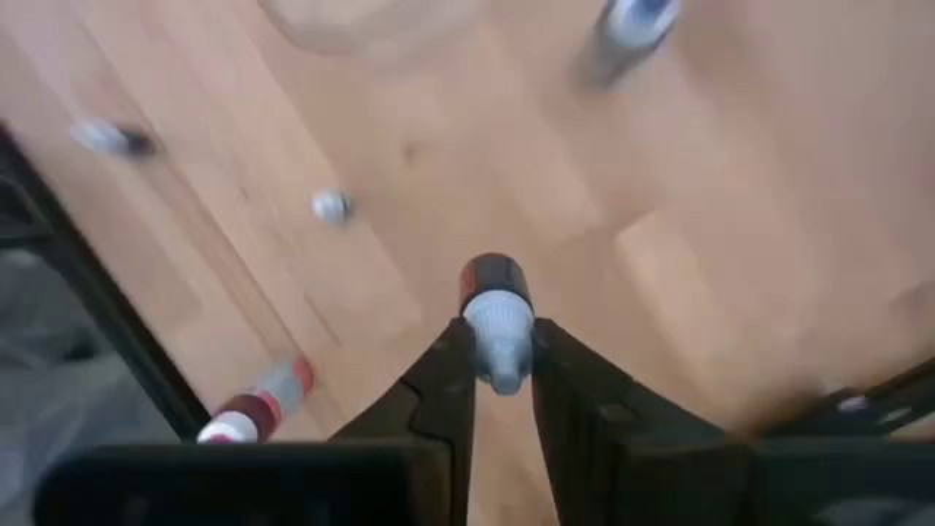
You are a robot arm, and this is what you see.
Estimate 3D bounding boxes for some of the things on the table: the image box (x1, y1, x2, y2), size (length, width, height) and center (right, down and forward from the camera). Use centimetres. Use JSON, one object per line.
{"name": "small white cap", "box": [70, 118, 131, 153], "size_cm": [6.5, 2.4, 3.8], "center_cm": [-26.3, -9.1, 32.9]}
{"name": "small white cap", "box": [311, 191, 351, 226], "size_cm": [2.7, 2.1, 2.4], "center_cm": [-9.5, -4.0, 33.3]}

